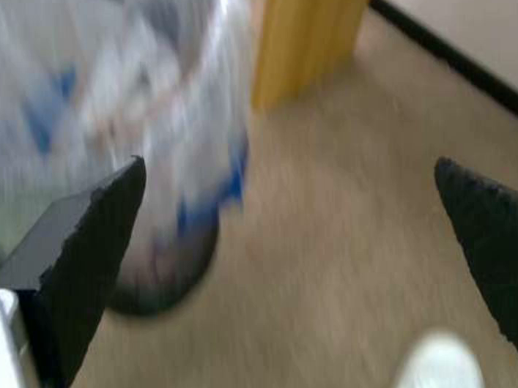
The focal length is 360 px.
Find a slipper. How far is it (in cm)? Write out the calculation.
Position in the image: (439, 371)
Endpoints: (400, 367), (480, 367)
Apparent size = 480 − 400 = 80 px
True size ≈ 11.4 cm
Distance from the camera = focal length × true size ÷ apparent size = 360 × 11.4 ÷ 80 = 51.3 cm
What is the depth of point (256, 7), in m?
1.047
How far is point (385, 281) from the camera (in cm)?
59.7
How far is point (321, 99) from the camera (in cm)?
84.4
